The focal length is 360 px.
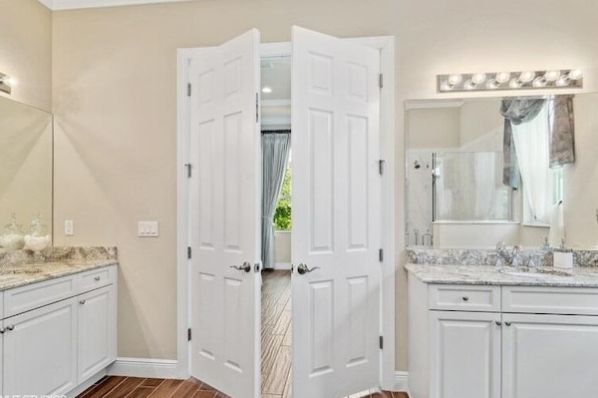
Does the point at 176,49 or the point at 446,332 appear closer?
the point at 446,332

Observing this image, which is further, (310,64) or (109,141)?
(109,141)

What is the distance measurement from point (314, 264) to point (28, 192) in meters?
2.23

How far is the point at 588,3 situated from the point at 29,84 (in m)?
4.10

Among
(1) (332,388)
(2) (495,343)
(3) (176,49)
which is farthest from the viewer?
(3) (176,49)

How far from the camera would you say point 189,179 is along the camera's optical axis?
106 inches

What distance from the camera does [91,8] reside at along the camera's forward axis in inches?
113

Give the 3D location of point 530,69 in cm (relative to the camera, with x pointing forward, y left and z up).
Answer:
(253, -164, 92)

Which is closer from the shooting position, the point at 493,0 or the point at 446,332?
the point at 446,332

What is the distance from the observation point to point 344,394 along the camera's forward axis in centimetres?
239

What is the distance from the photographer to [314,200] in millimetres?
2316

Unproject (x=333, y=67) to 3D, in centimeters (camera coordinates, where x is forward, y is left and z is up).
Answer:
(238, -23, 88)

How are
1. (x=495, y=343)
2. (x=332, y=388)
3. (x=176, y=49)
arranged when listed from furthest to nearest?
(x=176, y=49)
(x=332, y=388)
(x=495, y=343)

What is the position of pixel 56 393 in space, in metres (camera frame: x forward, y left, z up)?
(2.22, 1.51, -1.21)

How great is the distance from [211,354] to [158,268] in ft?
2.55

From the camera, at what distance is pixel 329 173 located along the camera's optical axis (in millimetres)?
2360

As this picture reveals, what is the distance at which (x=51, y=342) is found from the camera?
7.22 ft

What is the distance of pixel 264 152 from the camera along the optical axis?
7079 millimetres

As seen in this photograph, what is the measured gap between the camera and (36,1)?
2785mm

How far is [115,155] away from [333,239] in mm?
1870

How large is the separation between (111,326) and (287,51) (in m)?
2.50

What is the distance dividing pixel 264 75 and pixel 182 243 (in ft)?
9.53

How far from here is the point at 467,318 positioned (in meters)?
2.02
